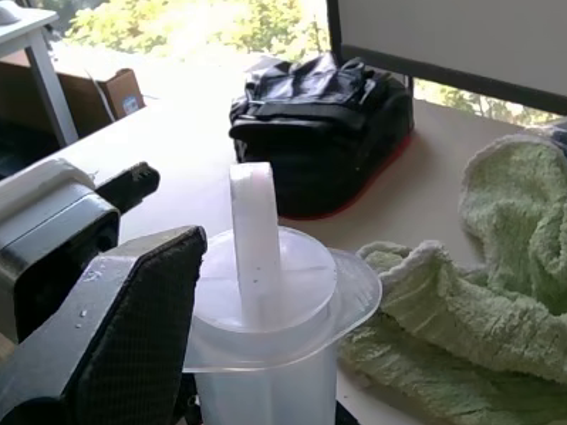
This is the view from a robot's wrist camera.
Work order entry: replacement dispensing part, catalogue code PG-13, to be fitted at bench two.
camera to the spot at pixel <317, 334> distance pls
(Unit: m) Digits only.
0.127
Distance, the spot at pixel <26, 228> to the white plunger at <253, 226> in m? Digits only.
0.082
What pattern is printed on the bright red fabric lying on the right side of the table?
The fabric on the right is pale green rather than bright red, and no printed pattern is apparent.
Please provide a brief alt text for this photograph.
Gripper at a translucent plastic object on a pale table
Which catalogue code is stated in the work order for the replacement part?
PG-13
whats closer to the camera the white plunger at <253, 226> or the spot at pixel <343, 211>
white plunger at <253, 226>
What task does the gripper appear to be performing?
Holding or handling a translucent plastic object
